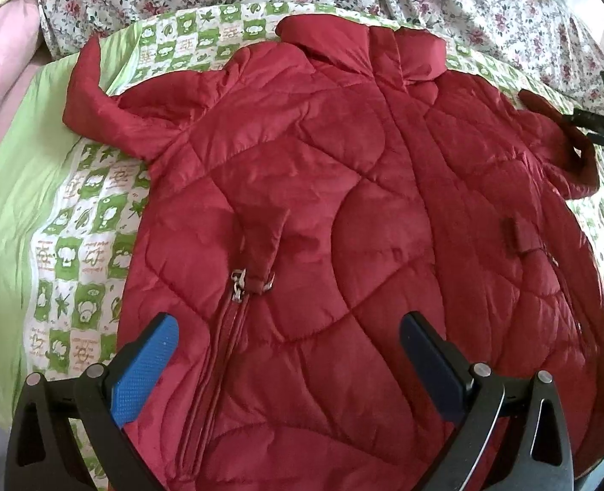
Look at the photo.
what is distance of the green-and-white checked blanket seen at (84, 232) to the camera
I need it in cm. 20.1 cm
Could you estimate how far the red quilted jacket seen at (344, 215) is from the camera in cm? 18.9 cm
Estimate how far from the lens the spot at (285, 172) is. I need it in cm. 19.5 cm
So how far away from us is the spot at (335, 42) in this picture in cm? 27.2 cm
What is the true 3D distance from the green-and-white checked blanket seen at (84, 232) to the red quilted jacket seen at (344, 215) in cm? 25.2 cm
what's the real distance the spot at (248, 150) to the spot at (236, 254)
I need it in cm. 8.7 cm
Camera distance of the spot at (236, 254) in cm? 17.7 cm
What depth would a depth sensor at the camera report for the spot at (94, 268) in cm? 18.9 cm
